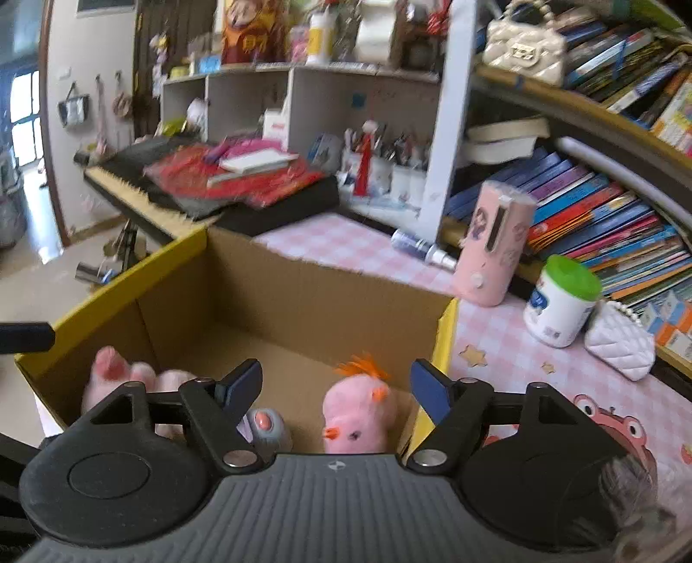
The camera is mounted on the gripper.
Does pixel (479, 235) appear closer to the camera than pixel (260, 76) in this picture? Yes
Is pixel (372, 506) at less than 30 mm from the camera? No
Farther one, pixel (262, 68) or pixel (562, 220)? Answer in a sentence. Pixel (262, 68) is the farther one.
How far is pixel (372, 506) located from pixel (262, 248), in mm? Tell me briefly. approx 245 mm
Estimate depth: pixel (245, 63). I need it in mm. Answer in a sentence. The depth is 672 mm.
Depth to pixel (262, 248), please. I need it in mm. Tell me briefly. Depth: 269 mm.
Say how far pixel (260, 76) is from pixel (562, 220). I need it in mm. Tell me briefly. Roughly 1002 mm.
